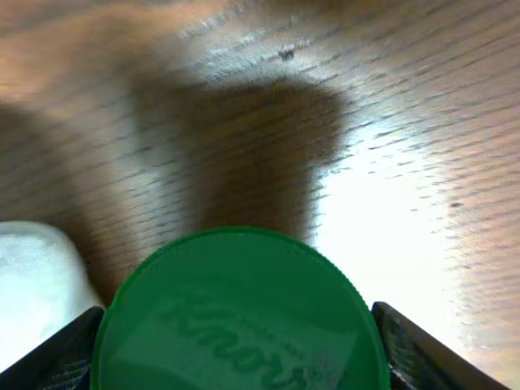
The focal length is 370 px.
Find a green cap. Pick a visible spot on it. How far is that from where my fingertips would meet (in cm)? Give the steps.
Where the fingertips would meet: pixel (231, 338), depth ≈ 9.5 cm
Green cap: pixel (240, 330), depth ≈ 7.3 cm
Ahead = object depth - fingertip depth = 7.3 - 9.5 = -2.2 cm
Right of the fingertips ≈ 0.2 cm
Down from the fingertips ≈ -1.0 cm
Distance = sqrt(ahead^2 + right^2 + down^2) = sqrt((-2.2)^2 + 0.2^2 + (-1.0)^2) = 2.4 cm
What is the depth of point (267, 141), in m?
0.11
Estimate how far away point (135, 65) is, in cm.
9.6
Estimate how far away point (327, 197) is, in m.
0.12
